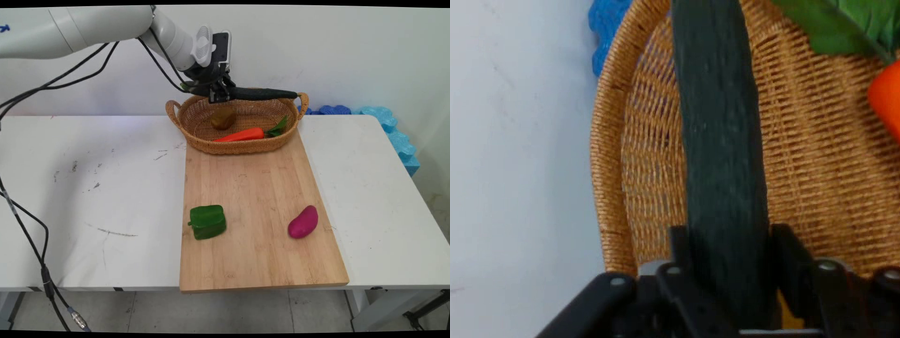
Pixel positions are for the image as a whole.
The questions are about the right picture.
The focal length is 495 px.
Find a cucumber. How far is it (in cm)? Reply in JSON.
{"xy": [719, 148], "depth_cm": 17.2}
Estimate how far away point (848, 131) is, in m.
0.298
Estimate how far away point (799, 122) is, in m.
0.314
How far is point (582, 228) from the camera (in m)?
0.404
